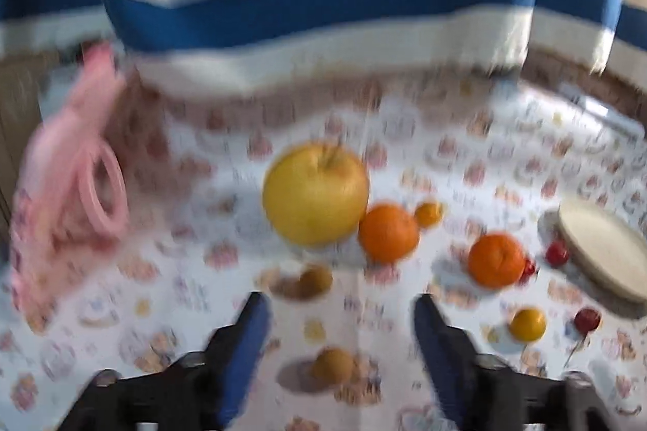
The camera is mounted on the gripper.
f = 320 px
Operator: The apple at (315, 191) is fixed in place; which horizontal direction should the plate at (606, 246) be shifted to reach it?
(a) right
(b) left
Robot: (b) left
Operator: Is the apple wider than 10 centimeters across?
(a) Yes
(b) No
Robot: (b) No
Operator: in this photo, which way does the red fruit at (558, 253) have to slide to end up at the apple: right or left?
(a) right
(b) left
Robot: (b) left
